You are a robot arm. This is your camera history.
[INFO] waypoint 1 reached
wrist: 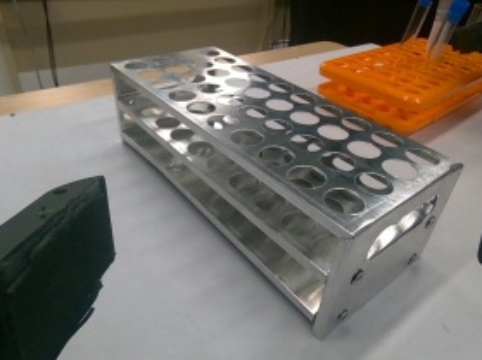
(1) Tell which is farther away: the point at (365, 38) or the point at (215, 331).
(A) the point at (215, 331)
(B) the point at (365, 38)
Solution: B
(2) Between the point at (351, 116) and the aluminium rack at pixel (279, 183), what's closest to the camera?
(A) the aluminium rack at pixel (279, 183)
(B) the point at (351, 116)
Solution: A
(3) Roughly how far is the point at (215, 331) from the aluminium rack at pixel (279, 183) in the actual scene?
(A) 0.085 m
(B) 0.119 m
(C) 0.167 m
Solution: A
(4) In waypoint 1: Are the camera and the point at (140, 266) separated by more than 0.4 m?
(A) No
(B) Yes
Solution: A
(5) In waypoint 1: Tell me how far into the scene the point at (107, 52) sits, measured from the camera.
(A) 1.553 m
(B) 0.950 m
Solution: A
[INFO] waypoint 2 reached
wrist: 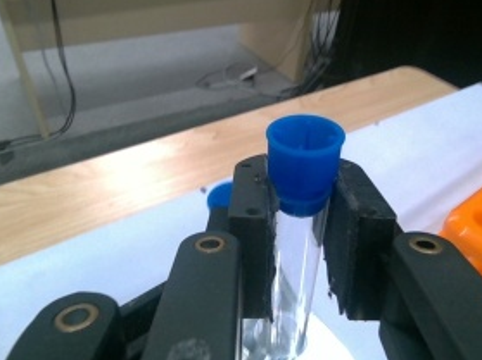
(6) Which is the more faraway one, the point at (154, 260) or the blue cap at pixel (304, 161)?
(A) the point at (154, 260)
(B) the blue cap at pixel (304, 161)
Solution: A
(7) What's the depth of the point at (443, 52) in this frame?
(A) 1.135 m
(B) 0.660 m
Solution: A
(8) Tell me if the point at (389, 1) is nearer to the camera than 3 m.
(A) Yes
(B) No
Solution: A
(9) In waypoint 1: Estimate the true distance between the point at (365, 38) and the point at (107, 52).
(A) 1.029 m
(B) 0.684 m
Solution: A
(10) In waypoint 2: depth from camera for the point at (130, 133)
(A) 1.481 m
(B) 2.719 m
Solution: A
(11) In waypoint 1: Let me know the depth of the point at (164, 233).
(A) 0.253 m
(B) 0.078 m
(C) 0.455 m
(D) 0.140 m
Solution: A
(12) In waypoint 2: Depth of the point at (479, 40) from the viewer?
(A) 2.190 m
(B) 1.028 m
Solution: B
